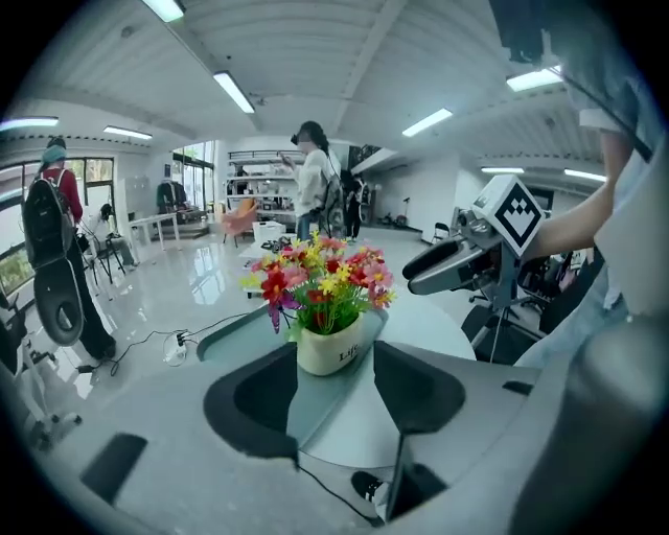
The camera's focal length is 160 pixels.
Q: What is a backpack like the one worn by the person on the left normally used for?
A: Carrying belongings on your back
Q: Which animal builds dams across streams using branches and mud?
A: Beavers build dams out of branches and mud.
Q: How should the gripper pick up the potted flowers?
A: Grip the pot's sides gently, keeping it upright
Q: the depth at the pot at pixel 330,351 in m? Answer in JSON.
A: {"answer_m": 0.20}
Q: Range to the spot at 235,259 in m? Answer in JSON.
A: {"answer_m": 2.32}
Q: What's the depth of the spot at 282,191 in this frame in m? Answer in JSON.
A: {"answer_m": 3.49}
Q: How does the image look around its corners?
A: The corners are dark, as in a fisheye lens view.
